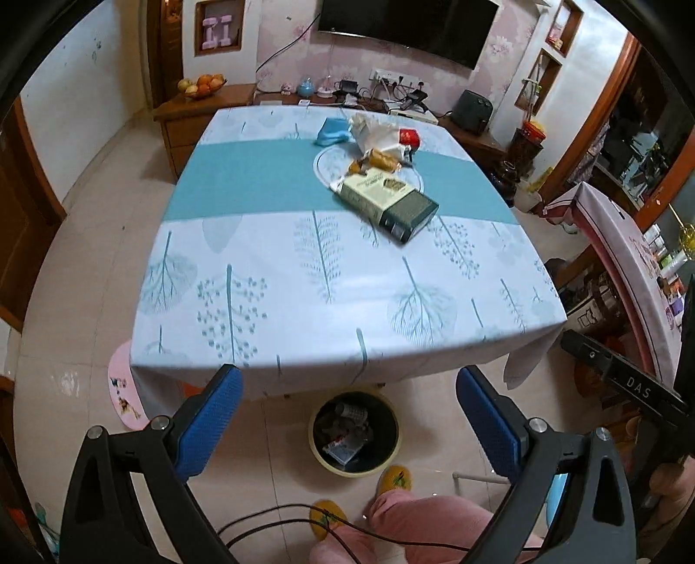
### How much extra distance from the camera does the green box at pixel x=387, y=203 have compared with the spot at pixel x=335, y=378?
Depth difference is 1.9 inches.

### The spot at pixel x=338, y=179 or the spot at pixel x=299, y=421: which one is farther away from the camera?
I think the spot at pixel x=299, y=421.

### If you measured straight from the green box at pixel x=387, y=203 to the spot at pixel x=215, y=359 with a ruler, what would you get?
Just about 11.7 inches.

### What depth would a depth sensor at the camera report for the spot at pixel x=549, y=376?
It's roughly 41.3 inches from the lens.

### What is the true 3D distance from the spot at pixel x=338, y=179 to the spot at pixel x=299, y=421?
Looks like 29.4 inches.

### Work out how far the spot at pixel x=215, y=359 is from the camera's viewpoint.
Estimated at 9.7 inches.

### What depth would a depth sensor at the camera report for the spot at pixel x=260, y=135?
About 18.4 inches.

